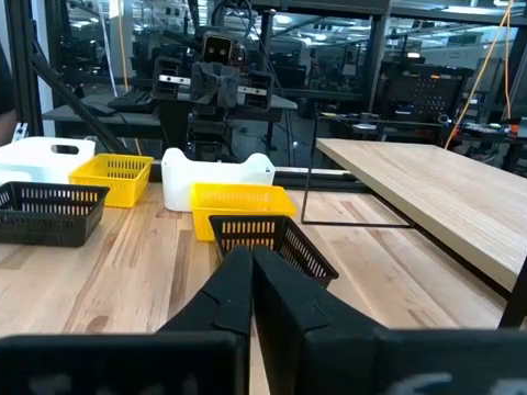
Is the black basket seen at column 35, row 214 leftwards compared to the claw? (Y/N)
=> Y.
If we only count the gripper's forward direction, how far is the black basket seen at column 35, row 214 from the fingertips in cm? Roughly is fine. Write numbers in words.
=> Thirty-two centimetres.
